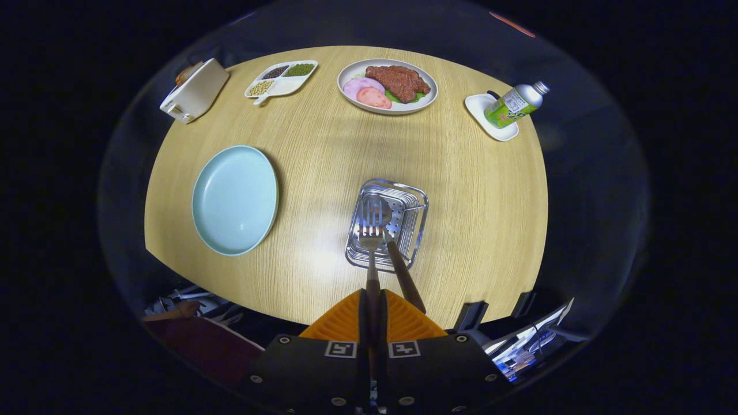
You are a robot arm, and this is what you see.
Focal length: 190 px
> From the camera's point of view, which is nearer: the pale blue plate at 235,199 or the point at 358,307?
the point at 358,307
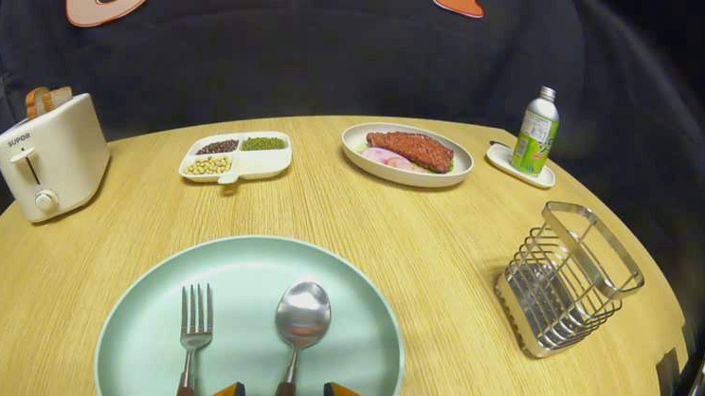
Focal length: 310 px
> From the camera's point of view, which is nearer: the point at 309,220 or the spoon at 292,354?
the spoon at 292,354
